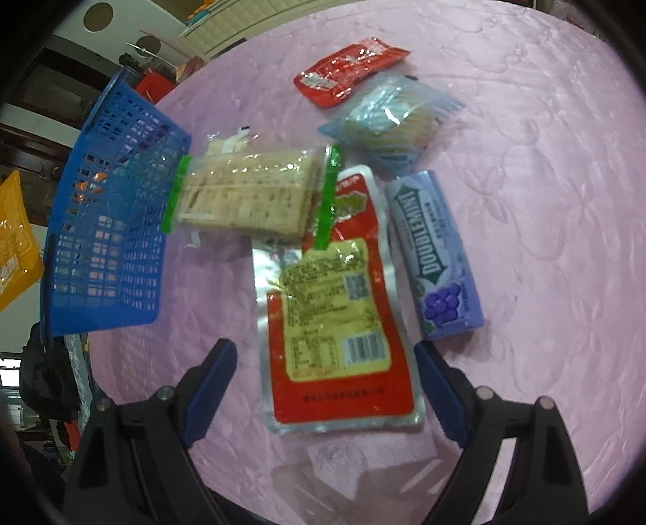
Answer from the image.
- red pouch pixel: column 343, row 323
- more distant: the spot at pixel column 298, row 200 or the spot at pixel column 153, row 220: the spot at pixel column 153, row 220
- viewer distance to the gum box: 88 mm
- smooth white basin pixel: not in view
